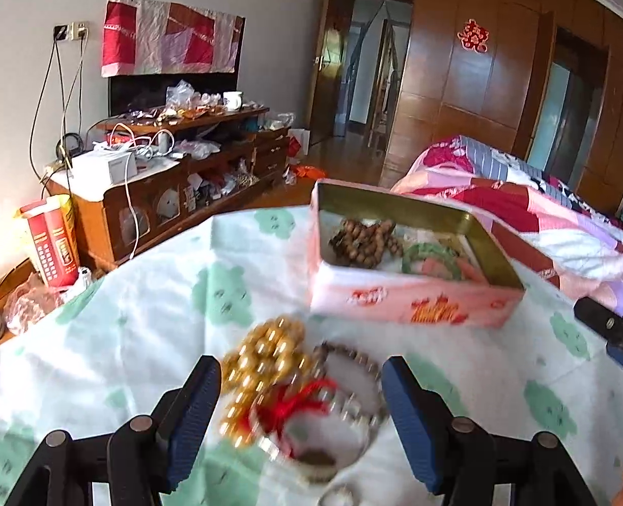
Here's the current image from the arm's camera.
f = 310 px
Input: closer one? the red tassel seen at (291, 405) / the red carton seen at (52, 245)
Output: The red tassel.
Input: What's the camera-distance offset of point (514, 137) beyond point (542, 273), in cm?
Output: Approximately 190.5 cm.
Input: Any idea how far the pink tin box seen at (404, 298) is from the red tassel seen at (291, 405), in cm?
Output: Approximately 12.4 cm.
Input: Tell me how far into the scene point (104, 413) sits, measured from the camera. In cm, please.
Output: Approximately 13.0 cm.
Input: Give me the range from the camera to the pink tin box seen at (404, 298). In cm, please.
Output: Approximately 23.3 cm.
